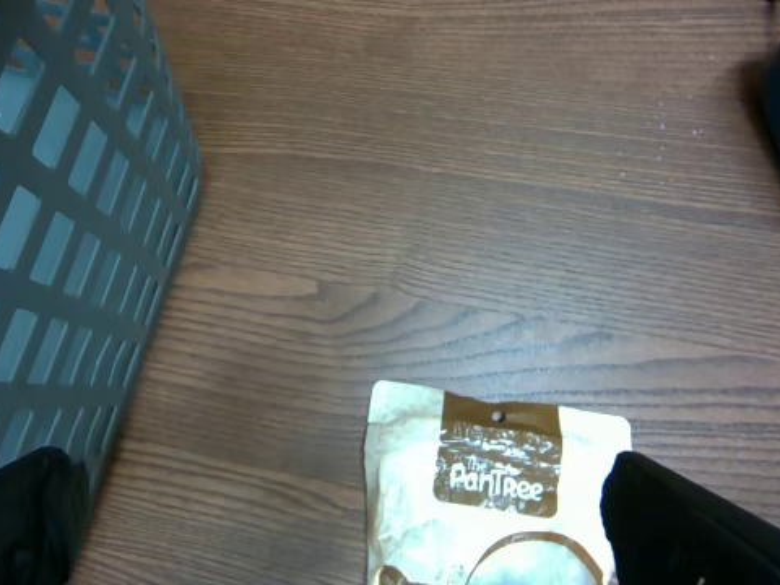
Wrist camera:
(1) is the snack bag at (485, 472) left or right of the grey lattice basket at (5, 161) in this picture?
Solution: right
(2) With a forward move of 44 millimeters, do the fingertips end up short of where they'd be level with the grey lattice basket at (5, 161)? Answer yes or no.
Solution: Yes.
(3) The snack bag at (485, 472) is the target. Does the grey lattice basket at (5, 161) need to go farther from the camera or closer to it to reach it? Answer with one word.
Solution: farther
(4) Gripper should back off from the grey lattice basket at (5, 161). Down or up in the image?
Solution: down
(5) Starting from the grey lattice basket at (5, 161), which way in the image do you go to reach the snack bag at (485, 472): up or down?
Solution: down
